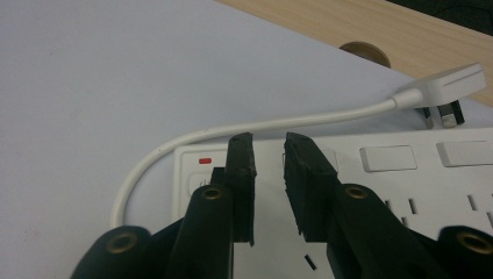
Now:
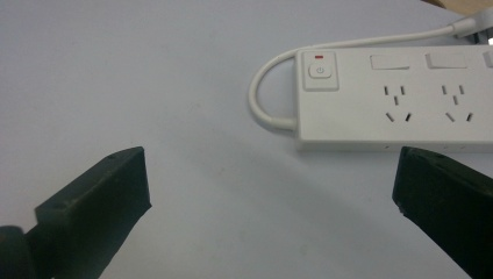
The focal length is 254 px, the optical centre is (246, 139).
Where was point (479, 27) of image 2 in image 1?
[428, 102]
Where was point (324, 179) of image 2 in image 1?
out of view
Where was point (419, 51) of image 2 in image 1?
[351, 143]
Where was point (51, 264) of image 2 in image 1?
on the gripper
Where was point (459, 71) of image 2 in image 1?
[408, 175]
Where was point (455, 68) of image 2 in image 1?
[401, 169]
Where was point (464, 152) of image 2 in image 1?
out of view
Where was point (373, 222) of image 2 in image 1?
out of view
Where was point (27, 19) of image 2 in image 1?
out of view
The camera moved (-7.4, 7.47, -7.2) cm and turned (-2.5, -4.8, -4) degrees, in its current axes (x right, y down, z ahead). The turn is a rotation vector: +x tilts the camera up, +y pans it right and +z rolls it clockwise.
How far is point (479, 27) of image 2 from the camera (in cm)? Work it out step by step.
Same point in image 1: (428, 102)
Lens distortion: small
Without the rotation = (428, 102) rotated by (2.5, 4.8, 4) degrees = (466, 102)
Parallax in y = 102 − 27 = 75 px
Pixels from centre = 102 − 139 = -37 px
Depth = (focal length × move down − pixels from centre × move ahead) / parallax = (254 × 7.47 − (-37) × (-7.2)) / 75 = (1897.38 − 266.4) / 75 = 1630.98 / 75 = 21.7 cm
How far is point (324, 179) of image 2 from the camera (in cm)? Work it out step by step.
Same point in image 1: out of view, so can't triangulate
Depth ≈ 20.9 cm
